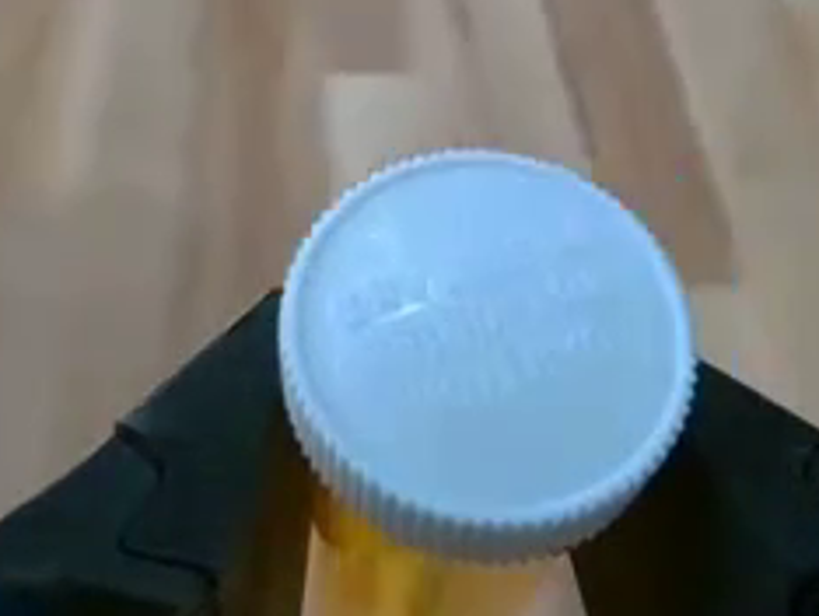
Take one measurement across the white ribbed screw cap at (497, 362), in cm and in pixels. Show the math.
True span ≈ 2.7 cm
Edges: (317, 221), (644, 478)
Apparent span = √((644 − 317)² + (478 − 221)²) = 416 px
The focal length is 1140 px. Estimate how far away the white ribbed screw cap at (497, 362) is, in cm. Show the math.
Depth = focal length × true span ÷ apparent span = 1140 × 2.7 ÷ 416 = 7.4 cm
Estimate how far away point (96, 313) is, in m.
0.365
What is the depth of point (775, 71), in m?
0.435
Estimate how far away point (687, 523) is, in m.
0.074
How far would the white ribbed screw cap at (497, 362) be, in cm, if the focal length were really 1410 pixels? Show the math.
Depth = focal length × true span ÷ apparent span = 1410 × 2.7 ÷ 416 = 9.2 cm
